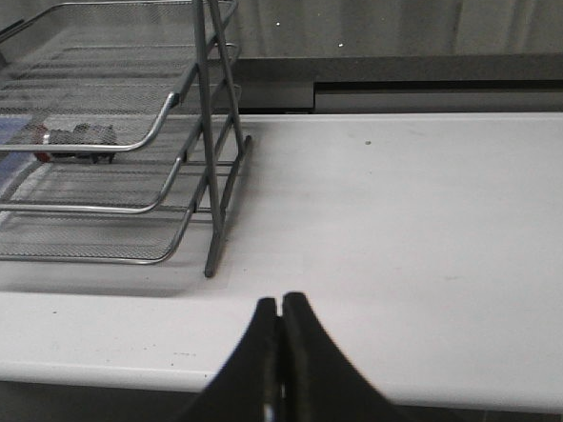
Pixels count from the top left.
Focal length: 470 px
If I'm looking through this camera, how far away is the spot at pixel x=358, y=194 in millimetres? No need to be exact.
About 585 millimeters.
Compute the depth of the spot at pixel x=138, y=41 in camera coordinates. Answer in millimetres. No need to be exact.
About 602 millimeters.
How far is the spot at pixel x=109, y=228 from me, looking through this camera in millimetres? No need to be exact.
About 549 millimeters.
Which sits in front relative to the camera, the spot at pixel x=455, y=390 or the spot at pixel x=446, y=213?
The spot at pixel x=455, y=390.
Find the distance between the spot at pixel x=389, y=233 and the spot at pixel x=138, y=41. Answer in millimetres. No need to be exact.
About 397 millimeters.
